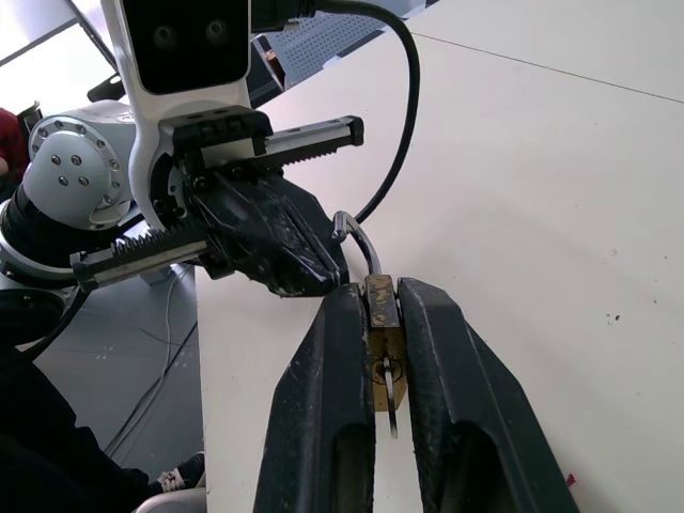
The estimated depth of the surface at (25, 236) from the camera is 23.4 centimeters.
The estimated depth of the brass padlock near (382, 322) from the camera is 8.4 centimeters.
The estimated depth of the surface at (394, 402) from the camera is 8.9 centimeters.
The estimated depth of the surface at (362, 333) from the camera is 7.4 centimeters.
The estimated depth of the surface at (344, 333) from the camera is 7.3 centimeters.
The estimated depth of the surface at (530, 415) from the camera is 6.1 centimeters.
